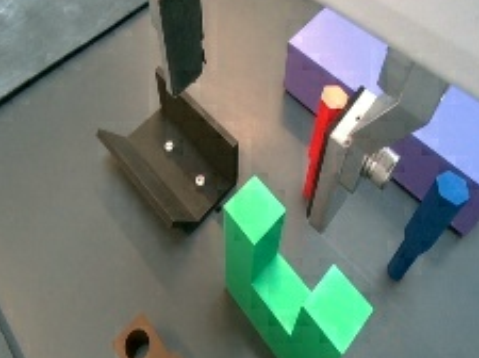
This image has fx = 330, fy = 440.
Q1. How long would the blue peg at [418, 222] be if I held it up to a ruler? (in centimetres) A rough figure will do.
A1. Roughly 10 centimetres at its longest.

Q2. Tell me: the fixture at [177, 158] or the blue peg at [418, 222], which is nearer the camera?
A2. The blue peg.

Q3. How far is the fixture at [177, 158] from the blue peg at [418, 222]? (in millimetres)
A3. ~235 millimetres

